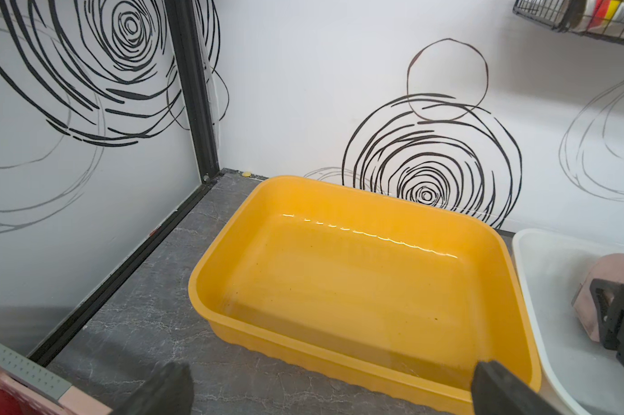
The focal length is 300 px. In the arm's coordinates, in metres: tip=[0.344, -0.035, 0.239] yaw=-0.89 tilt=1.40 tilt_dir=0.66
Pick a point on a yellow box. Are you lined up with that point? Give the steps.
Yellow box: at (199, 285)
Going straight down, the gripper lands: below the picture
Gap right in the picture ≈ -0.118 m
Gap up in the picture ≈ 0.160 m
Picture right, in the arm's axes = (cos(yaw), sin(yaw)) = (cos(-0.89), sin(-0.89)) = (0.629, -0.777)
Picture up, in the arm's axes = (-sin(yaw), cos(yaw)) = (0.777, 0.629)
Move = gap right × picture right + gap up × picture up = -0.118 × (0.629, -0.777) + 0.160 × (0.777, 0.629) = (0.050, 0.192) m
Target = tip + move = (0.344, -0.035) + (0.050, 0.192) = (0.394, 0.157) m
Length of the move = √(0.050² + 0.192²) = 0.198 m
Lined up (within 0.02 m)? 0.198 ≥ 0.02, so no
